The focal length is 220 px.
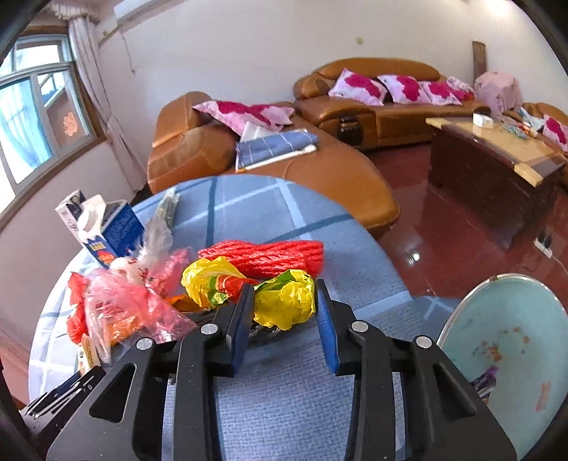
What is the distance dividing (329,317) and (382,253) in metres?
0.112

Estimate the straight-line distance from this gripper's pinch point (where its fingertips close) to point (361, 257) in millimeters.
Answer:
81

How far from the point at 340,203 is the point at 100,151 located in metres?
2.232

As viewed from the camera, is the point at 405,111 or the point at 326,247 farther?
the point at 405,111

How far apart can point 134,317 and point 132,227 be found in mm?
157

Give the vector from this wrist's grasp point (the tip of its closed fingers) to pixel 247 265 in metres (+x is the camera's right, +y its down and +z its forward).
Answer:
(-0.027, -0.011, 0.039)

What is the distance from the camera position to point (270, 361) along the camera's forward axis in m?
0.131

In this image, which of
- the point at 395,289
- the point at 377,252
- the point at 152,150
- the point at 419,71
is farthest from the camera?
the point at 419,71

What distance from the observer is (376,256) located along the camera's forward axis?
17.1cm

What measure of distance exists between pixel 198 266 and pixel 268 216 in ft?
0.399

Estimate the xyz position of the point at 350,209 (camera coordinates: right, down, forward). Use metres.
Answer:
(0.218, -0.074, 0.661)

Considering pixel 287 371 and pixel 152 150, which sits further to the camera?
pixel 152 150

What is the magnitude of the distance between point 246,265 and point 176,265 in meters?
0.066

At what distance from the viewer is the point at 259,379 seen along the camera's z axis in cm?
12.2

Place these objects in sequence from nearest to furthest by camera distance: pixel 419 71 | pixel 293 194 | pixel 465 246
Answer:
pixel 293 194
pixel 465 246
pixel 419 71

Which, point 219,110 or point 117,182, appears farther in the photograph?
point 117,182

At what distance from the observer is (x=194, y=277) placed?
13.7 cm

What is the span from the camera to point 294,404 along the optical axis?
10.3 centimetres

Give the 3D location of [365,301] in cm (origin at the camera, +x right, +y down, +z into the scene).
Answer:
(6.0, 4.9, 14.3)

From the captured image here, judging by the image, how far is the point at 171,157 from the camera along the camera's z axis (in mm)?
918

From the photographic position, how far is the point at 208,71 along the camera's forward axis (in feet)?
5.688

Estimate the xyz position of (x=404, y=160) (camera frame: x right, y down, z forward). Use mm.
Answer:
(983, -580, 1477)

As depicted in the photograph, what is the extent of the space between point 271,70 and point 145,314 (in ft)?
8.098

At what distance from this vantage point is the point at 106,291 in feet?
0.534

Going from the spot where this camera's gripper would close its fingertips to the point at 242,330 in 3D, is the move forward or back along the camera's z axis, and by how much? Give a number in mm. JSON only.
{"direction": "back", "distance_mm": 48}

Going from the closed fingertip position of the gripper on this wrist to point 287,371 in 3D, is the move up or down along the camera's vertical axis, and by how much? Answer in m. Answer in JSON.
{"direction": "down", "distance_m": 0.053}

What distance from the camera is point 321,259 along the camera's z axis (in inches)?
6.40
